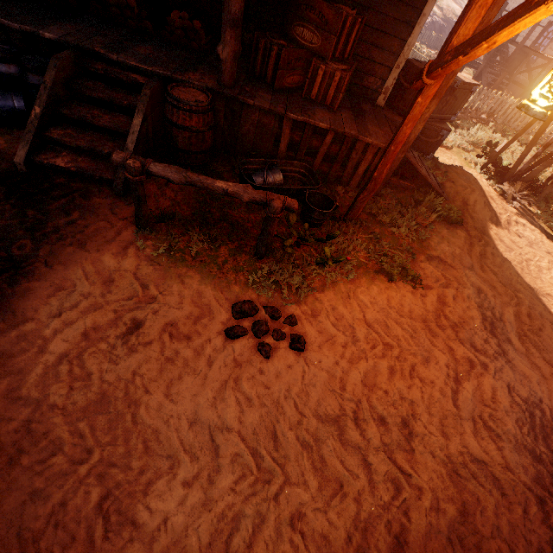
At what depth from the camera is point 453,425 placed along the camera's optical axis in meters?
2.96

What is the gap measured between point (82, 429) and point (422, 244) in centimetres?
529

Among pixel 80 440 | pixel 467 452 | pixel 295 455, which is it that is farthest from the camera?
pixel 467 452

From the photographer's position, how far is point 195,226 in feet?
12.1

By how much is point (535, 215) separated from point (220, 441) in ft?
29.9

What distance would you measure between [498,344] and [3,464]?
5.41 metres

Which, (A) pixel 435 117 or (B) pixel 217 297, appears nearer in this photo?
(B) pixel 217 297

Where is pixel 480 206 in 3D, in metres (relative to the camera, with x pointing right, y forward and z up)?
(4.48, 6.06, 1.54)

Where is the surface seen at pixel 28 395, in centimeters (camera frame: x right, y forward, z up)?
(-195, 217, -93)

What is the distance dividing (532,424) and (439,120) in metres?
6.87

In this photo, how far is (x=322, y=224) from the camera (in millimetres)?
4488

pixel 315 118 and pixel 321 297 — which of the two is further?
pixel 315 118

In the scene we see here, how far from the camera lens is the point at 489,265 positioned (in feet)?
16.7

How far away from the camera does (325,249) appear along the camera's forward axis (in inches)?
155

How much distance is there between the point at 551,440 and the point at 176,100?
6.20m

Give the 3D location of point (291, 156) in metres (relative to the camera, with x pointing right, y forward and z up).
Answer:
(0.27, 4.98, 2.16)

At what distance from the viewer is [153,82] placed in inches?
154

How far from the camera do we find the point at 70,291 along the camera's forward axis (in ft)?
9.06

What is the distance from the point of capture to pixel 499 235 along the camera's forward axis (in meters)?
5.82

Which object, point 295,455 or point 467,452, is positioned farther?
point 467,452

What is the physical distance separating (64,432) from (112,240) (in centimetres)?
202

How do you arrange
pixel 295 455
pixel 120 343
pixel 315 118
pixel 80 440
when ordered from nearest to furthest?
pixel 80 440 → pixel 295 455 → pixel 120 343 → pixel 315 118

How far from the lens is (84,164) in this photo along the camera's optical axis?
3.63m
